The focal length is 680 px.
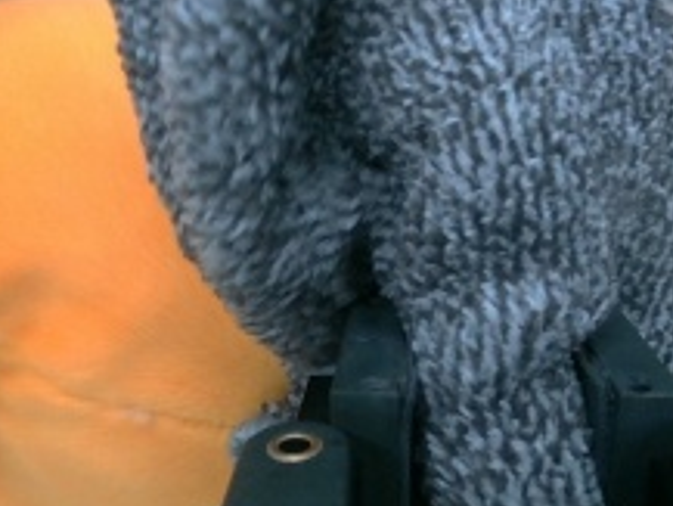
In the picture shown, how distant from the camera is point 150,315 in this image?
0.343ft

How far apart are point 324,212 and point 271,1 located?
24 mm

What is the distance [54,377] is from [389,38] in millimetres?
71

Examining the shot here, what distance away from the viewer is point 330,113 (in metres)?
0.081

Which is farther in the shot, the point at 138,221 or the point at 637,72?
the point at 138,221

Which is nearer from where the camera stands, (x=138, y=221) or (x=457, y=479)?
(x=457, y=479)

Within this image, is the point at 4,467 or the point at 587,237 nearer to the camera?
the point at 587,237

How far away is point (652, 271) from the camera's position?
90mm

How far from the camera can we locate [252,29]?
69mm

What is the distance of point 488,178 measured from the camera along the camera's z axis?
0.072m

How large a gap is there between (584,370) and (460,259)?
20mm

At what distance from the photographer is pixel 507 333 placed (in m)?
0.072

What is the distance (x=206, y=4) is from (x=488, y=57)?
30mm

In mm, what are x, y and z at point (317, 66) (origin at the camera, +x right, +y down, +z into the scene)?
(-2, -21, 79)

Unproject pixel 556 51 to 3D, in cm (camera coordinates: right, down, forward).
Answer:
(2.5, -2.3, 7.5)

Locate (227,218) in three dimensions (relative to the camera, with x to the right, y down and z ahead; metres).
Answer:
(-0.012, -0.004, 0.076)

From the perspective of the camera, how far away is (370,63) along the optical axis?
0.076 metres

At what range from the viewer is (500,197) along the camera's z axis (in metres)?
0.072

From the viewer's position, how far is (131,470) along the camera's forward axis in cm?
11.2
